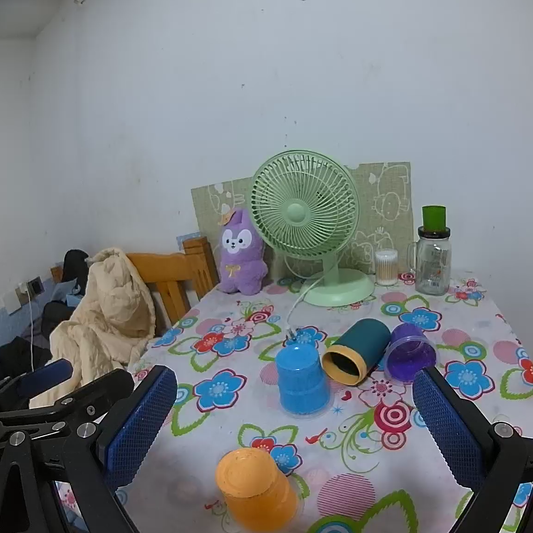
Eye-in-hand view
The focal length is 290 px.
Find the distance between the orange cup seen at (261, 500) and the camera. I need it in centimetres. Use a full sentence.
From where the picture was taken, the orange cup seen at (261, 500) is about 17.7 cm away.

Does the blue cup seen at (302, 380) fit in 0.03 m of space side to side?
no

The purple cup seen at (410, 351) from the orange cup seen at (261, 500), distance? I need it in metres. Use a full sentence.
The orange cup seen at (261, 500) lies at a distance from the purple cup seen at (410, 351) of about 0.278 m.

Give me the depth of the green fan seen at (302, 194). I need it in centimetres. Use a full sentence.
The green fan seen at (302, 194) is at a depth of 48.5 cm.

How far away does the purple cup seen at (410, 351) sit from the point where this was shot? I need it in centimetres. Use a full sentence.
From the lens, the purple cup seen at (410, 351) is about 36.6 cm away.

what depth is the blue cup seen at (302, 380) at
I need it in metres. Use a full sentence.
The z-distance from the camera to the blue cup seen at (302, 380) is 0.319 m.

